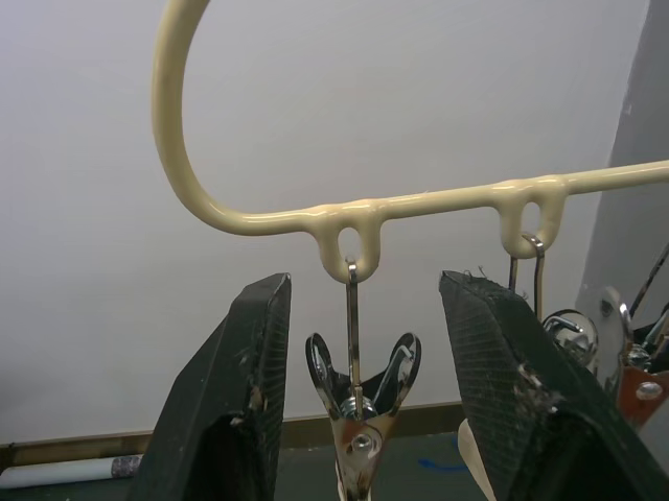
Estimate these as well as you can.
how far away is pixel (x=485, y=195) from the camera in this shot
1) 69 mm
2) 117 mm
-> 2
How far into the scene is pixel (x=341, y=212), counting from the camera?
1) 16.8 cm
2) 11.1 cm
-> 2
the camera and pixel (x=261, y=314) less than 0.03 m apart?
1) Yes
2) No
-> 2
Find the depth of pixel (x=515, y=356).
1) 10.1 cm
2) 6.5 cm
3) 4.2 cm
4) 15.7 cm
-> 2
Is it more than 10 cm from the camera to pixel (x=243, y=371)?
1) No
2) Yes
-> 1
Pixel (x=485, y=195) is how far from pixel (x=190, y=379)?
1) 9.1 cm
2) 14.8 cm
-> 1
